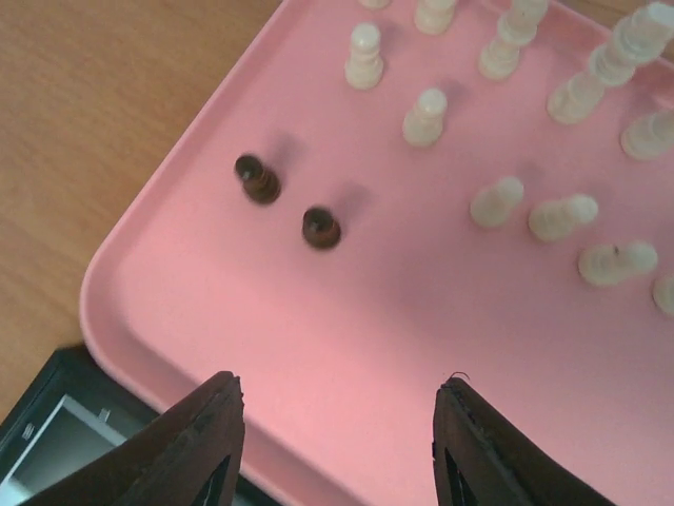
* **3D distance between point x=614, y=290 and the pink tray seen at x=149, y=306 (cm):** 19
* **point x=487, y=277 camera distance (cm):** 17
* **the pink tray seen at x=149, y=306 camera depth (cm):** 17
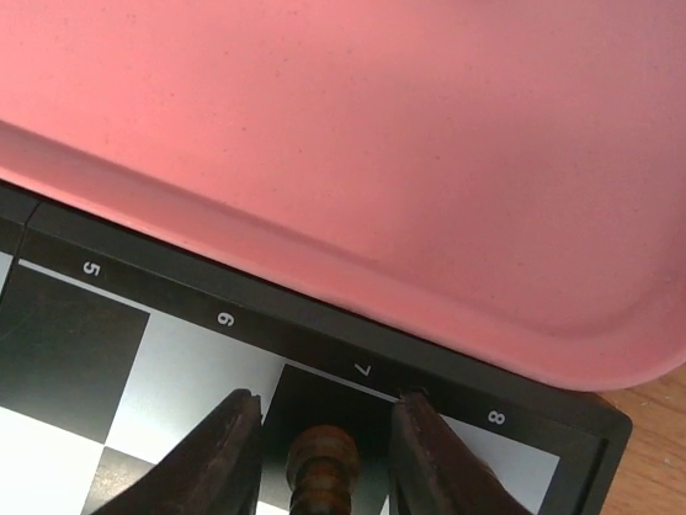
* **3D distance between the pink tray seen at x=362, y=138 and point x=494, y=5 (cm):** 5
* **point x=168, y=6 camera distance (cm):** 11
* **the pink tray seen at x=362, y=138 camera depth (cm):** 12
